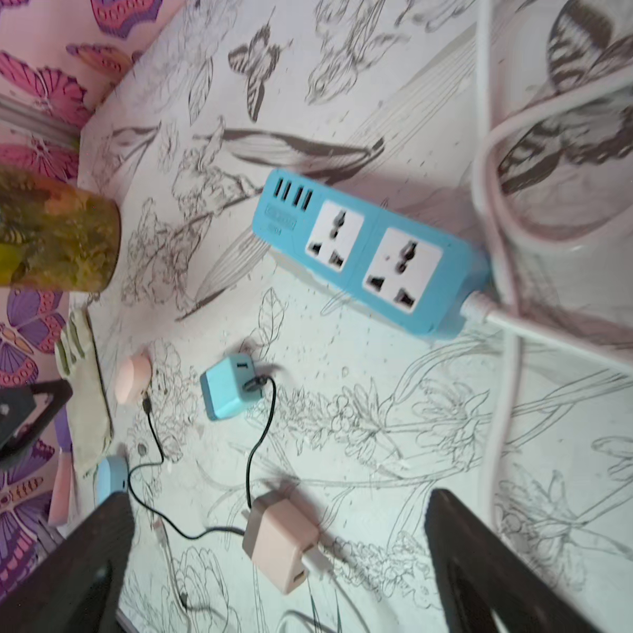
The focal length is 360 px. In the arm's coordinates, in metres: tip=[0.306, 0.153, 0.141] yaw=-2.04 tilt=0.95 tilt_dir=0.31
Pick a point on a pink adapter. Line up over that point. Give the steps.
Pink adapter: at (282, 540)
Where the gripper would land: (457, 442)
Error right in the image ≈ -0.104 m
Error up in the image ≈ -0.067 m
Image right, in the arm's axes = (cos(yaw), sin(yaw)) = (cos(-2.04), sin(-2.04)) = (-0.452, -0.892)
Image up, in the arm's axes = (-sin(yaw), cos(yaw)) = (0.892, -0.452)
Move = error right · image right + error up · image up = -0.104 · (-0.452, -0.892) + (-0.067) · (0.892, -0.452) = (-0.013, 0.123) m
Target = tip + move = (0.306, 0.153) + (-0.013, 0.123) = (0.293, 0.276) m
Distance to move = √((-0.013)² + 0.123²) = 0.124 m
Lined up before the move (within 0.02 m)? 0.124 ≥ 0.02, so no
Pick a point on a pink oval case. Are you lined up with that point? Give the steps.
Pink oval case: at (133, 378)
Where the gripper would land: (457, 442)
Error right in the image ≈ -0.342 m
Error up in the image ≈ 0.025 m
Image right, in the arm's axes = (cos(yaw), sin(yaw)) = (cos(-2.04), sin(-2.04)) = (-0.452, -0.892)
Image up, in the arm's axes = (-sin(yaw), cos(yaw)) = (0.892, -0.452)
Move = error right · image right + error up · image up = -0.342 · (-0.452, -0.892) + 0.025 · (0.892, -0.452) = (0.177, 0.294) m
Target = tip + move = (0.306, 0.153) + (0.177, 0.294) = (0.483, 0.447) m
Distance to move = √(0.177² + 0.294²) = 0.343 m
Lined up (within 0.02 m)? 0.343 ≥ 0.02, so no
